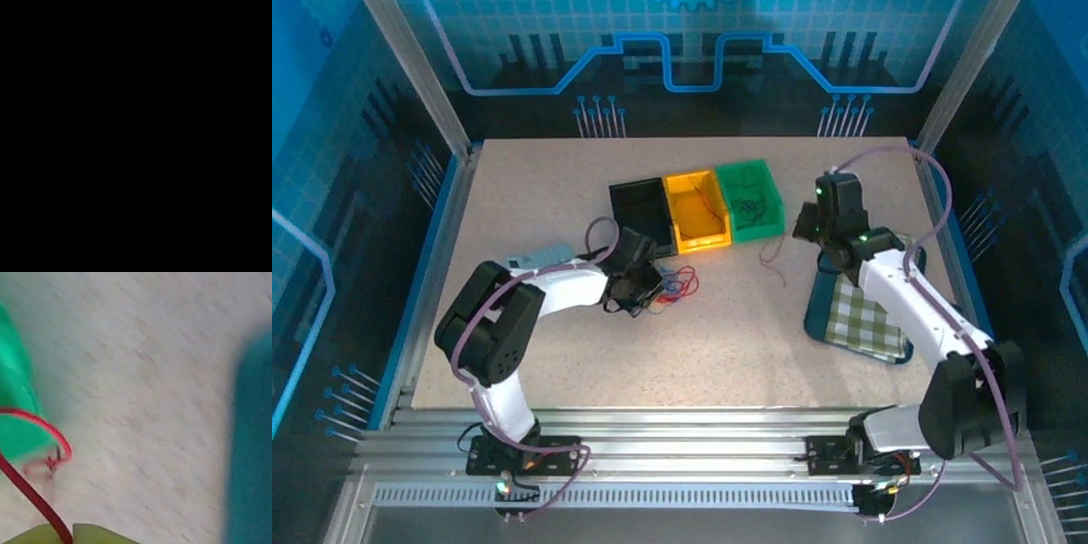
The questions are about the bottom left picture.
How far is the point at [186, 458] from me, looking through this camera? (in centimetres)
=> 28.6 centimetres
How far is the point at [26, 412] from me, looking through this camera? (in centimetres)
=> 24.6 centimetres
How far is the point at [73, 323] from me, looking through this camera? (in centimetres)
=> 31.6 centimetres
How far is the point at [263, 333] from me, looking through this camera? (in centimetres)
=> 29.1 centimetres
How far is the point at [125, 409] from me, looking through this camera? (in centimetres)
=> 29.7 centimetres
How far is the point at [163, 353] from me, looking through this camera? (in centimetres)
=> 30.6 centimetres
